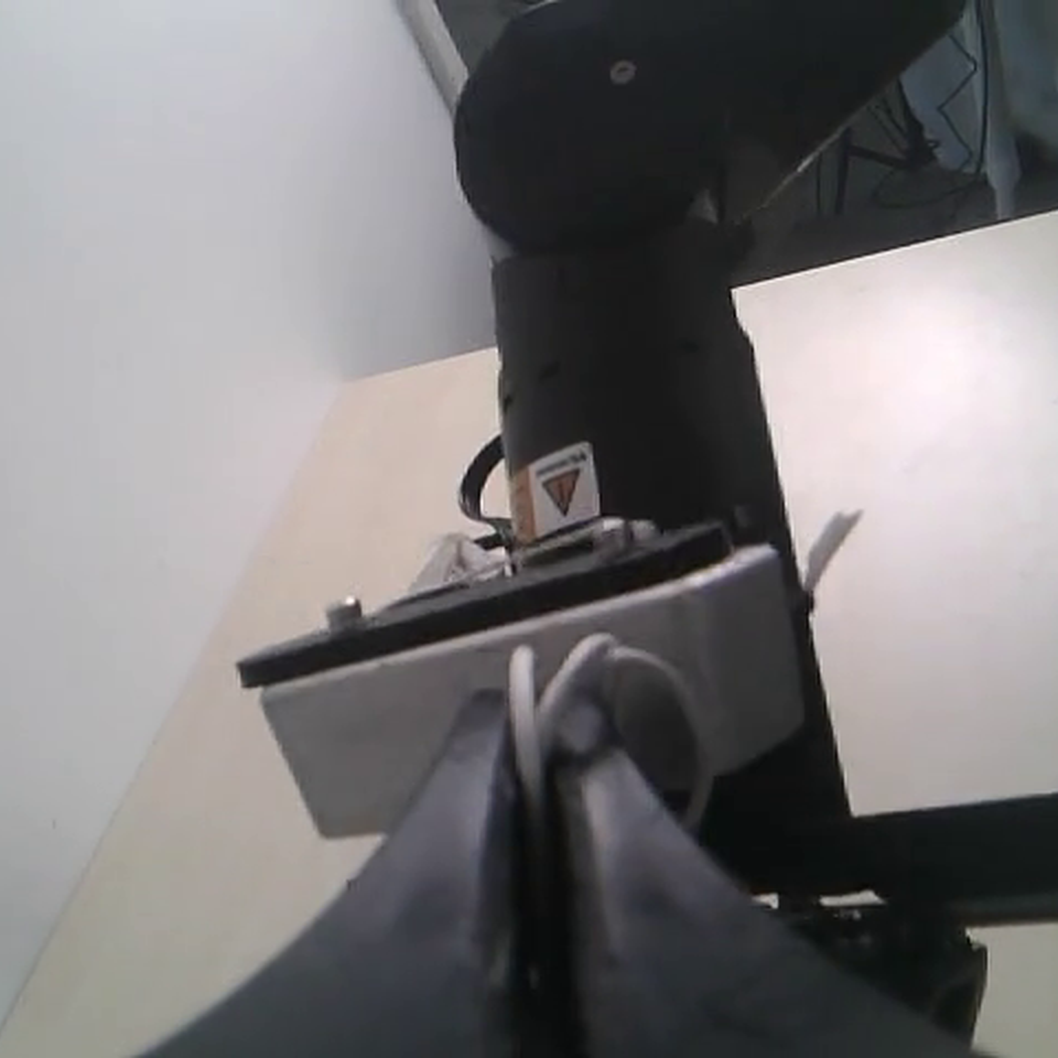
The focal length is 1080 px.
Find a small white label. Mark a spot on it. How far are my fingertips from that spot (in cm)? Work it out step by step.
Where the fingertips would meet: at (533, 768), depth ≈ 12.0 cm
Small white label: at (558, 486), depth ≈ 23.4 cm
Forward = object depth − fingertip depth = 23.4 − 12.0 = 11.4 cm
Right of the fingertips ≈ 0.7 cm
Down from the fingertips ≈ -3.1 cm
Straight-line distance = √(forward² + right² + down²) = √(11.4² + 0.7² + (-3.1)²) = 11.8 cm
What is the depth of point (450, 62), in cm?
151.6
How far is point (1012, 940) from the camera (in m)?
0.49
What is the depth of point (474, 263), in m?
1.53
